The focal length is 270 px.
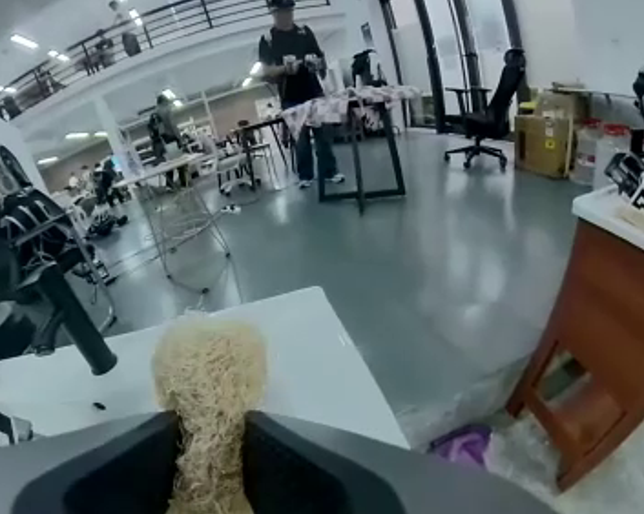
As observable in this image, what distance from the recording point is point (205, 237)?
82.80 inches

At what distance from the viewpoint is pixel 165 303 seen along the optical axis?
4.344 feet

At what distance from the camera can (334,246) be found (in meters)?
1.69

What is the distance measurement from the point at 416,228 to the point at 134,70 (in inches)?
233.53

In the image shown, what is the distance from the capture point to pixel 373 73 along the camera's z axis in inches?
196.16

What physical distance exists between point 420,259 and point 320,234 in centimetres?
66.0

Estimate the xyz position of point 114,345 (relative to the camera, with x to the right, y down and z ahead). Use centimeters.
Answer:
(-33.6, 15.0, 35.4)

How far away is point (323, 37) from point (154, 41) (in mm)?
3728

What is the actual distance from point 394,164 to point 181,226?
1998 millimetres

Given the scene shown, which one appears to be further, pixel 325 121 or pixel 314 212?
pixel 314 212

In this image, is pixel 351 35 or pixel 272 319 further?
pixel 351 35

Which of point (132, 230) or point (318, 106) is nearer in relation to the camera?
point (318, 106)

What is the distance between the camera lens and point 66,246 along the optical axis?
1011 millimetres

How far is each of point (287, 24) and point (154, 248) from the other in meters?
2.36

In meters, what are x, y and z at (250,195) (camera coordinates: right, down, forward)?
(-0.768, -0.700, 3.033)

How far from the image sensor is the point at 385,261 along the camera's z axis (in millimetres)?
1489

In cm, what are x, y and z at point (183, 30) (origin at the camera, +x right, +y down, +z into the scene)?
(-241.7, -489.1, 443.9)

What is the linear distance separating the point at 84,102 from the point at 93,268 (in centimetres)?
560.7

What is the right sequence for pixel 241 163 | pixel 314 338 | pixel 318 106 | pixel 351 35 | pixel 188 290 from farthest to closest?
1. pixel 351 35
2. pixel 241 163
3. pixel 318 106
4. pixel 188 290
5. pixel 314 338

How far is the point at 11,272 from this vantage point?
639 mm

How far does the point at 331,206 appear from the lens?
7.497ft

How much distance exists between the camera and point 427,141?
14.242 feet

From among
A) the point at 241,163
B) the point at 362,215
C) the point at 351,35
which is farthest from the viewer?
the point at 351,35
